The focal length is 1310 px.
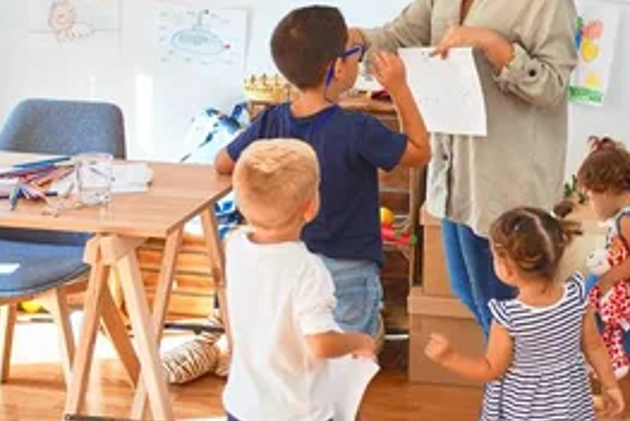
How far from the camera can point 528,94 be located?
2710 millimetres

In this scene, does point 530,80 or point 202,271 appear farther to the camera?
point 202,271

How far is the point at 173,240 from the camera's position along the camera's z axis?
2.78 meters

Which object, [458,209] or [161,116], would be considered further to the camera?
[161,116]

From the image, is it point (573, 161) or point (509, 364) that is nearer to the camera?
point (509, 364)

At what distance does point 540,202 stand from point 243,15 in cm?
163

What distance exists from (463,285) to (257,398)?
0.78 m

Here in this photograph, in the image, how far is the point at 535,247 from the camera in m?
2.50

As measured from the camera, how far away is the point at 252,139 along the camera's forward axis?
2793 mm

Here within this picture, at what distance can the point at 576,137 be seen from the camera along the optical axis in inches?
159

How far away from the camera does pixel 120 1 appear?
4323 mm

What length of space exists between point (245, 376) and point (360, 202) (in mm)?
473

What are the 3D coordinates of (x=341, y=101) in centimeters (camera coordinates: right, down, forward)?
(8, -32, 385)

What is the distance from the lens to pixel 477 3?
2.84m

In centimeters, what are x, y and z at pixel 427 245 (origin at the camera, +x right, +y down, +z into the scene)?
(32, 10, 377)

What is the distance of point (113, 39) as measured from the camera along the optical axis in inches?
171

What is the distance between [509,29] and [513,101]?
16 centimetres

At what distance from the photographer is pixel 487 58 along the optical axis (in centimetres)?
273

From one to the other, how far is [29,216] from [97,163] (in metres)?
0.25

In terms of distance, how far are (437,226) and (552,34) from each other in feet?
3.59

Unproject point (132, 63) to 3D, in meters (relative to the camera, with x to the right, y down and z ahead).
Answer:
(-0.59, -0.48, 4.35)
